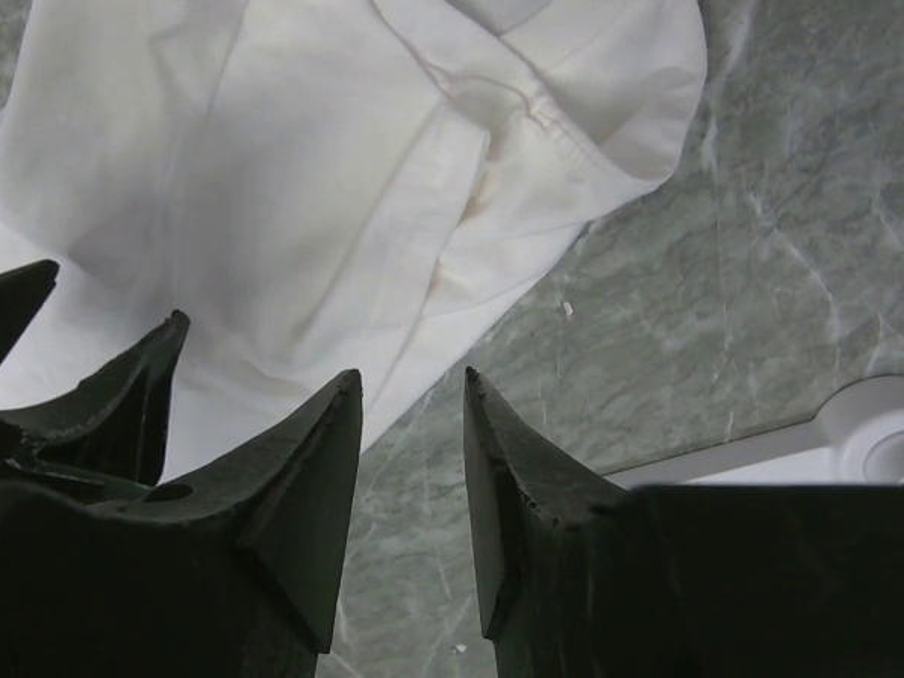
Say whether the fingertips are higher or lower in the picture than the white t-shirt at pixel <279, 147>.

lower

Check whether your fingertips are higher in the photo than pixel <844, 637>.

yes

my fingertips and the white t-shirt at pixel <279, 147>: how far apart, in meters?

0.165 m

